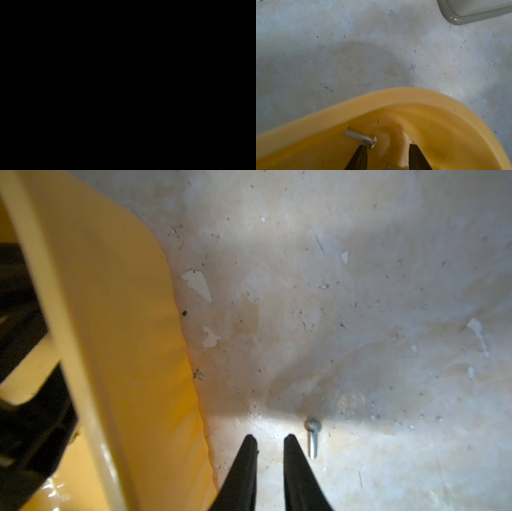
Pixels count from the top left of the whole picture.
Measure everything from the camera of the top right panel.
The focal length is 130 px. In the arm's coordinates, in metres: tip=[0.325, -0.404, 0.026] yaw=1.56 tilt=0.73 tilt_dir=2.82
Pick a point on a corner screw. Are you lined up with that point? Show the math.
Corner screw: pixel (360, 139)
Spot straight below the gripper: (390, 147)
Error right in the picture ≈ -0.024 m
Error up in the picture ≈ 0.007 m
Picture right, in the arm's axes = (cos(yaw), sin(yaw)) = (cos(1.56), sin(1.56)) = (0.011, 1.000)
Picture up, in the arm's axes = (-sin(yaw), cos(yaw)) = (-1.000, 0.011)
Move = error right × picture right + error up × picture up = -0.024 × (0.011, 1.000) + 0.007 × (-1.000, 0.011) = (-0.007, -0.024) m
Target = tip + move = (0.325, -0.404) + (-0.007, -0.024) = (0.318, -0.428) m
Length of the move = √((-0.007)² + (-0.024)²) = 0.025 m
Lined up (within 0.02 m)? 0.025 ≥ 0.02, so no
